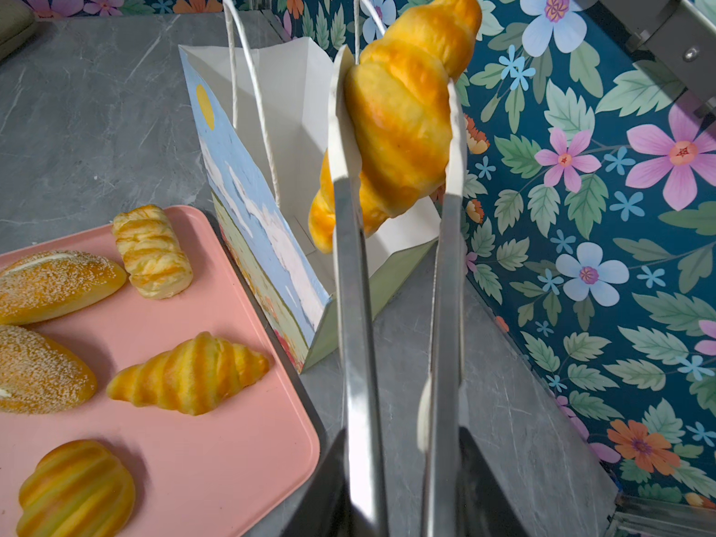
Question: To slide the striped croissant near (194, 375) toward the centre of the photo, which side of it should you push on, left or right?
Answer: left

Question: Which side of the photo is the pink tray near (216, 466) not on, left or right?
Answer: right

